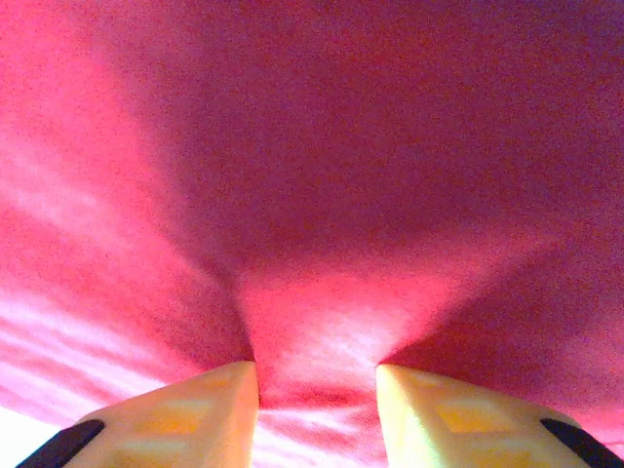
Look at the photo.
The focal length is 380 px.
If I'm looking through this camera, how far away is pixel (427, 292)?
about 70 millimetres

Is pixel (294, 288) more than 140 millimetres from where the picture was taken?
nope

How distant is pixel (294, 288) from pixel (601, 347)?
about 59 millimetres

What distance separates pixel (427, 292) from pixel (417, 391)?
about 20 millimetres

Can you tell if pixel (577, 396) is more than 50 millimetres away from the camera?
yep

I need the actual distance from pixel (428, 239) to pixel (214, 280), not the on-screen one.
about 44 millimetres

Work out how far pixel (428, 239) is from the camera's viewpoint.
about 62 millimetres

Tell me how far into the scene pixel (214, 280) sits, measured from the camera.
about 80 millimetres

